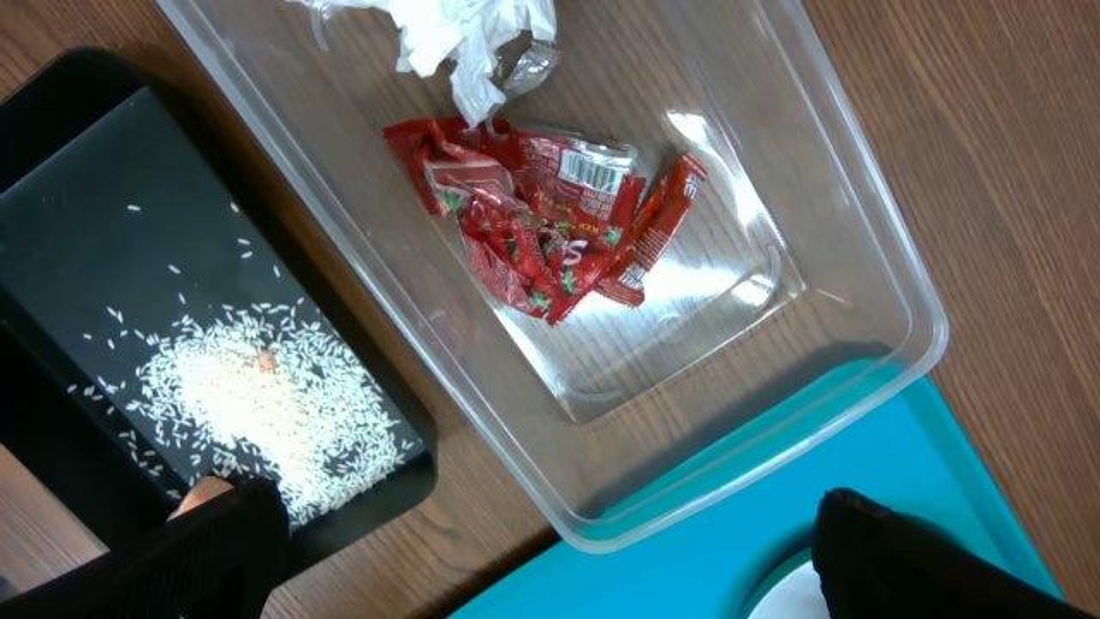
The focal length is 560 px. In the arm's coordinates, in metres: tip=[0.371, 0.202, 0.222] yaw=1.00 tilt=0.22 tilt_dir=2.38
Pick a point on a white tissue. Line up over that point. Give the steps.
White tissue: at (452, 28)
Spot straight below the gripper: (533, 283)
Offset right in the picture: about -0.035 m
Offset up in the picture: about 0.115 m
Picture right, in the arm's axes = (cos(yaw), sin(yaw)) = (cos(1.00), sin(1.00)) = (0.540, 0.841)
Picture up, in the arm's axes = (-sin(yaw), cos(yaw)) = (-0.841, 0.540)
Move = offset right * picture right + offset up * picture up = -0.035 * (0.540, 0.841) + 0.115 * (-0.841, 0.540) = (-0.116, 0.033) m
New position = tip + move = (0.371, 0.202) + (-0.116, 0.033) = (0.255, 0.235) m
Distance to move = sqrt((-0.116)^2 + 0.033^2) = 0.121 m
Already lined up (within 0.02 m)? 0.121 >= 0.02, so no
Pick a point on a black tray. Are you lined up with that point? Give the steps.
Black tray: at (105, 155)
Spot straight below the gripper: (533, 283)
Offset right in the picture: about -0.226 m
Offset up in the picture: about 0.064 m
Picture right, in the arm's axes = (cos(yaw), sin(yaw)) = (cos(1.00), sin(1.00)) = (0.540, 0.841)
Picture up, in the arm's axes = (-sin(yaw), cos(yaw)) = (-0.841, 0.540)
Move = offset right * picture right + offset up * picture up = -0.226 * (0.540, 0.841) + 0.064 * (-0.841, 0.540) = (-0.176, -0.156) m
New position = tip + move = (0.371, 0.202) + (-0.176, -0.156) = (0.195, 0.046) m
Distance to move = sqrt((-0.176)^2 + (-0.156)^2) = 0.235 m
Lined up (within 0.02 m)? 0.235 >= 0.02, so no
